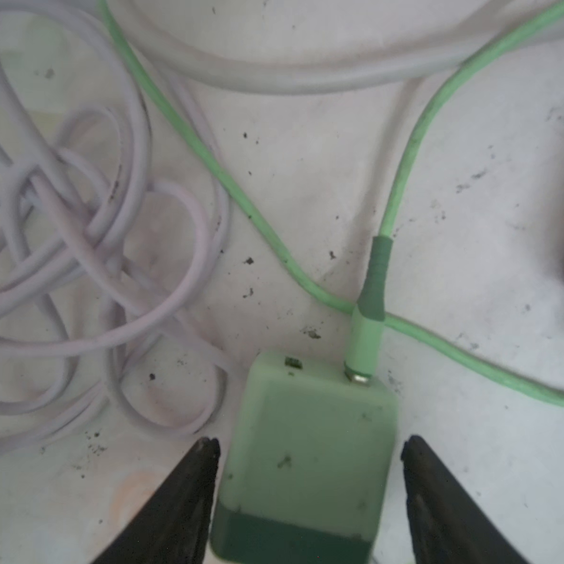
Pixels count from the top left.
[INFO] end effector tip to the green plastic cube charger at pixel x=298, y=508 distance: 2 centimetres.
